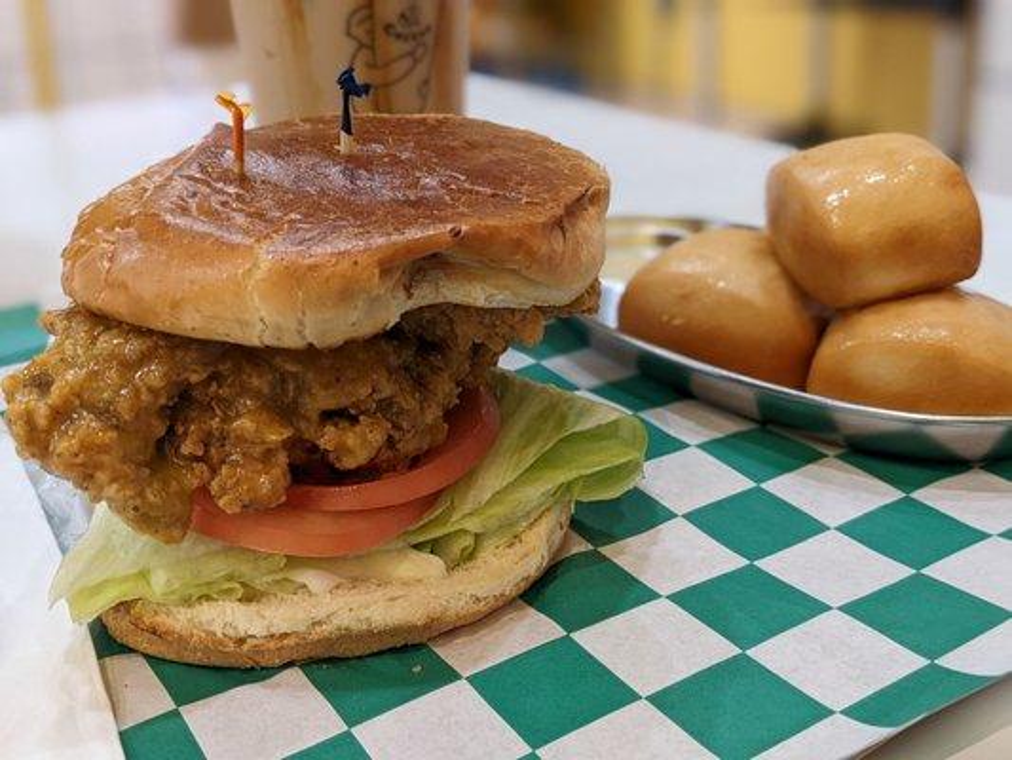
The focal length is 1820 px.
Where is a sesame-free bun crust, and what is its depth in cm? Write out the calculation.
Location: (340, 230)
Endpoints: (63, 257), (606, 204)
Span in the image = √((606 - 63)² + (257 - 204)²) = 546 px
Physical span ≈ 11.8 cm
Depth = focal length × physical span / span in the image = 1820 × 11.8 / 546 = 39.3 cm
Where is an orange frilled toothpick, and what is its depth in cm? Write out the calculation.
Location: (236, 128)
Endpoints: (230, 94), (243, 175)
Span in the image = √((243 - 230)² + (175 - 94)²) = 82 px
Physical span ≈ 1.9 cm
Depth = focal length × physical span / span in the image = 1820 × 1.9 / 82 = 42.2 cm
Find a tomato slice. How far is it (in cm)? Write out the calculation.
Location: (308, 527)
Endpoints: (192, 527), (433, 506)
Span in the image = √((433 - 192)² + (527 - 506)²) = 242 px
Physical span ≈ 5.4 cm
Depth = focal length × physical span / span in the image = 1820 × 5.4 / 242 = 40.6 cm
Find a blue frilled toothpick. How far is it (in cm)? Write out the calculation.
Location: (346, 105)
Endpoints: (346, 152), (352, 67)
Span in the image = √((352 - 346)² + (152 - 67)²) = 85 px
Physical span ≈ 2.0 cm
Depth = focal length × physical span / span in the image = 1820 × 2.0 / 85 = 42.8 cm
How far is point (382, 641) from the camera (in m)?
0.412
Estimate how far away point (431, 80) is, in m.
0.590
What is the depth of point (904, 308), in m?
0.483
